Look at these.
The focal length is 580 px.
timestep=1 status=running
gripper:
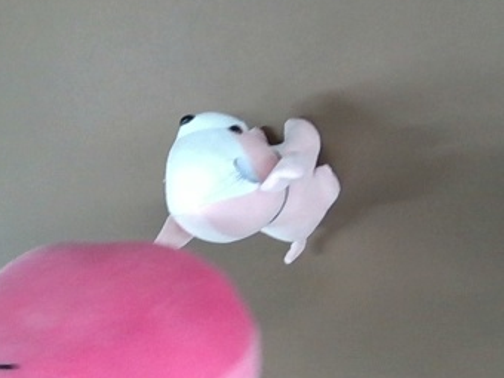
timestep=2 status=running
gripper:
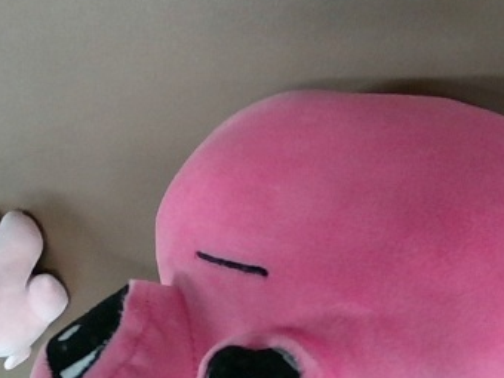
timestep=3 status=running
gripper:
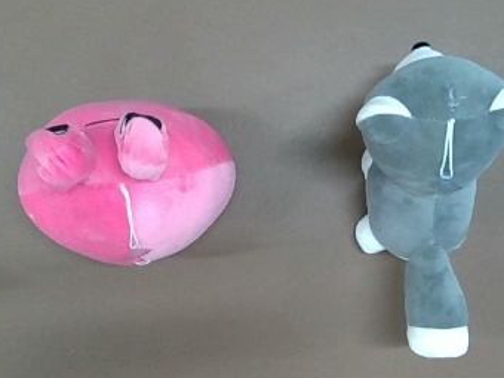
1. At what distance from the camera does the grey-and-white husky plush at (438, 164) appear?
44.5 cm
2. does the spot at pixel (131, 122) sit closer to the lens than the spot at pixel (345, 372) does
Yes
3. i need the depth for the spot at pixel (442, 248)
50.5 cm
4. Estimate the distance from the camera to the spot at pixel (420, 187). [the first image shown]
55.3 cm
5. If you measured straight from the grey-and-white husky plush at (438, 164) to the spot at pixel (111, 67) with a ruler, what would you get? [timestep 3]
34.4 cm
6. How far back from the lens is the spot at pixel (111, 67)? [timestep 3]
60.0 cm
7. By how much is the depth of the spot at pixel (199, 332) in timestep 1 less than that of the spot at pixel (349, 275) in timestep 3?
35.4 cm
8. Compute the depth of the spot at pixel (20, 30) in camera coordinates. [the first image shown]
73.1 cm
